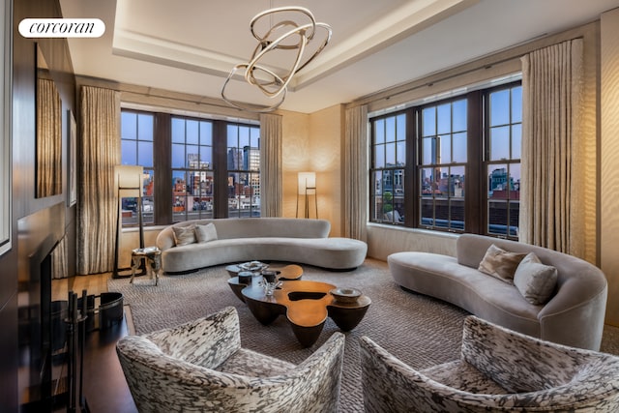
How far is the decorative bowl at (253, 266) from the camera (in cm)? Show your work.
Edge pixels: (239, 266), (268, 266)
Actual span: about 36.4 cm
Span in pixels = 268 - 239 = 29 px
Focal length: about 320 px
Depth = focal length * actual span / span in pixels = 320 * 36.4 / 29 = 401.7 cm
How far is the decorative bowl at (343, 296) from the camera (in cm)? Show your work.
Edge pixels: (330, 293), (361, 294)
Actual span: about 28.3 cm
Span in pixels = sqrt((361 - 330)^2 + (294 - 293)^2) = 31 px
Depth = focal length * actual span / span in pixels = 320 * 28.3 / 31 = 292.1 cm
